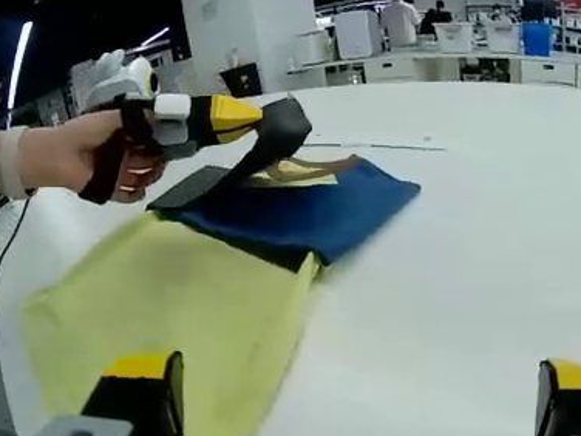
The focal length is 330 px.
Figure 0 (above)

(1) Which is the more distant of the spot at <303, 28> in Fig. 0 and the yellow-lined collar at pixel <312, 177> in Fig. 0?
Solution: The spot at <303, 28> in Fig. 0
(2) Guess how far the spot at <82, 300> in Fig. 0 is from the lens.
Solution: 28.9 cm
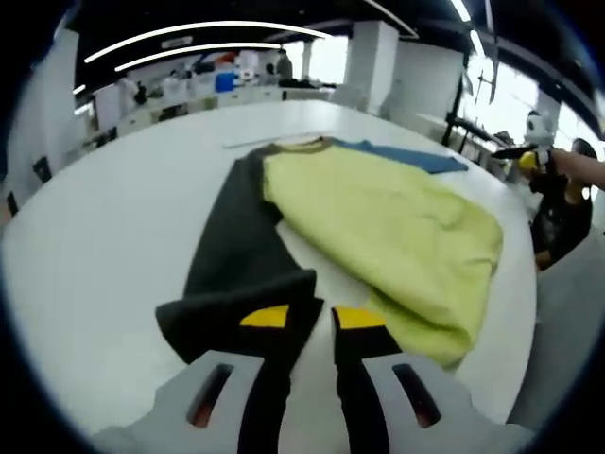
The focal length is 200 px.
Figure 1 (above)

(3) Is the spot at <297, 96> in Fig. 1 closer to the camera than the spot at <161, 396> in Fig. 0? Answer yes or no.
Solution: No
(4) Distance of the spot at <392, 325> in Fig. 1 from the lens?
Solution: 11.9 cm
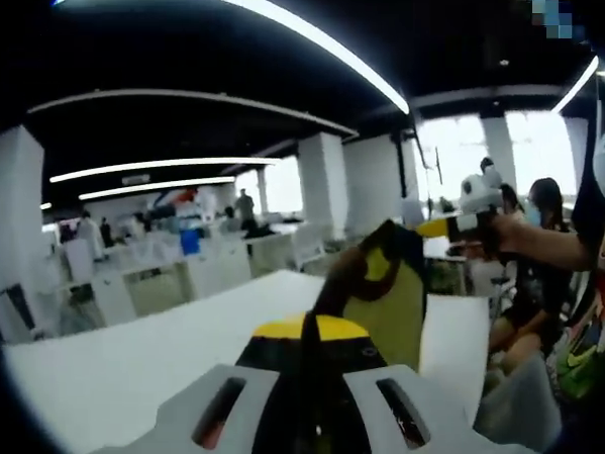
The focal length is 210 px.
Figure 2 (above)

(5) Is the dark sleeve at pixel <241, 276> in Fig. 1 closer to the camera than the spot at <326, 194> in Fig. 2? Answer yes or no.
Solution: Yes
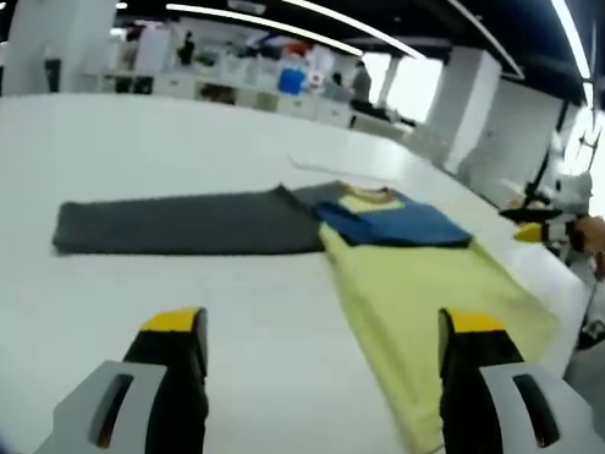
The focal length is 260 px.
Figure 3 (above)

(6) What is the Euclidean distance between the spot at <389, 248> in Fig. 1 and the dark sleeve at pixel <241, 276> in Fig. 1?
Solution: 13.0 cm
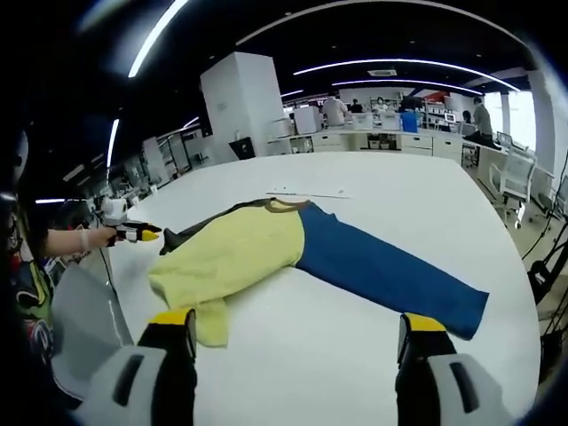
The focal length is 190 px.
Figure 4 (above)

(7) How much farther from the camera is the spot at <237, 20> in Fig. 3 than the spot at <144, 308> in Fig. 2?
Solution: 211.5 cm
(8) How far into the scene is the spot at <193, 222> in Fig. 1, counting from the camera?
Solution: 19.4 cm
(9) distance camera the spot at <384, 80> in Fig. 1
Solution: 335.0 cm
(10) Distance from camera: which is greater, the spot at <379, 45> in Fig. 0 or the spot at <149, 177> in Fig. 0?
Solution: The spot at <379, 45> in Fig. 0
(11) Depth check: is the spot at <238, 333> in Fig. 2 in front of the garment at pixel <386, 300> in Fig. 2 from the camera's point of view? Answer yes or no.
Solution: No
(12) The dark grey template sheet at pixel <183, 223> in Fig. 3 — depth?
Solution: 27.4 cm
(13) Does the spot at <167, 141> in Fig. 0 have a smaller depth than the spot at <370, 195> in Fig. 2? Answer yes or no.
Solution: Yes
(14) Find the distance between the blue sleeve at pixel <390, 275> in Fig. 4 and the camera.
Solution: 24.4 cm
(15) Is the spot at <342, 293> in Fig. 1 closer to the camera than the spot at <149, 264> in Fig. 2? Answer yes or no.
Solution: Yes
